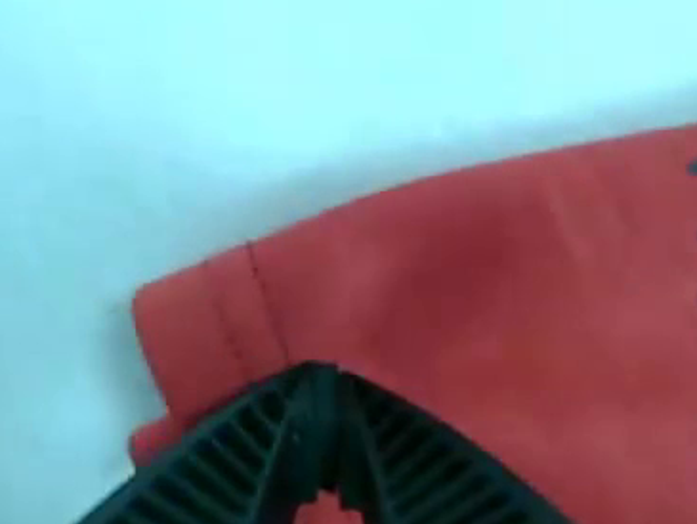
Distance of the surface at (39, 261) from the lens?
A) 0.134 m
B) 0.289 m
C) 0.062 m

A

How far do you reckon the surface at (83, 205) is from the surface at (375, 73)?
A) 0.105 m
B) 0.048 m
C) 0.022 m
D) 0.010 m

B

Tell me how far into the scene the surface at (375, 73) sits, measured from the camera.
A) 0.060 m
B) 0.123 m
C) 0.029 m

B

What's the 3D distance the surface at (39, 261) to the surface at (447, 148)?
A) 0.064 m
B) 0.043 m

A

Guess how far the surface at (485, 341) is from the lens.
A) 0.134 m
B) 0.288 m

A

